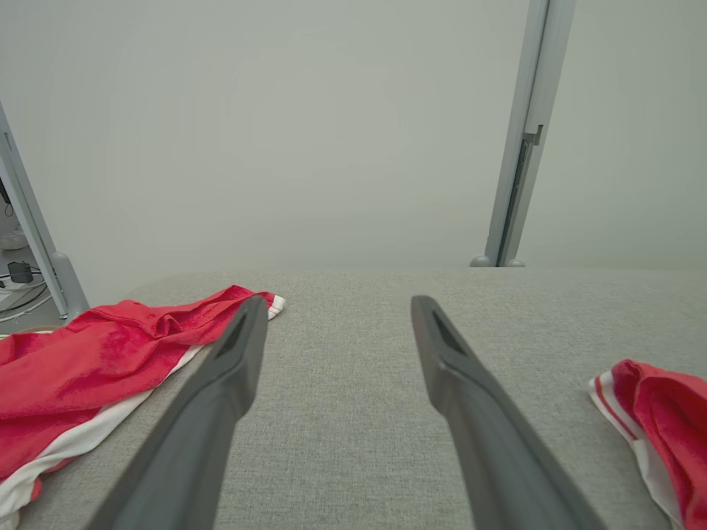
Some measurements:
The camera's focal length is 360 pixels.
[INFO] larger camera distance the spot at pixel (401, 326) or the spot at pixel (9, 369): The spot at pixel (401, 326).
[INFO] larger camera distance the spot at pixel (103, 46) or the spot at pixel (465, 353): The spot at pixel (103, 46).
[INFO] larger camera distance the spot at pixel (71, 217) or the spot at pixel (100, 416): The spot at pixel (71, 217).
[INFO] camera range to the spot at pixel (605, 185): 0.69m.
